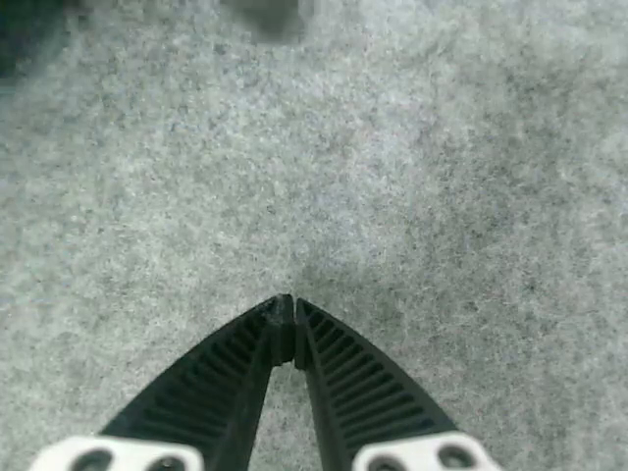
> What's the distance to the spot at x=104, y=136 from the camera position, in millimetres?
Around 139 mm.
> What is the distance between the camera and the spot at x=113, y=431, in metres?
I'd say 0.076 m.
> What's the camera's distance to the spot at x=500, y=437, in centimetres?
Maybe 13.6 cm.
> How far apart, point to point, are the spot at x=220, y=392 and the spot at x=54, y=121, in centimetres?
I'd say 10.4 cm.
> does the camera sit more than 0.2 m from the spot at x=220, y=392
No.
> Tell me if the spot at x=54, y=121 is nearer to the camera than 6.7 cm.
No.
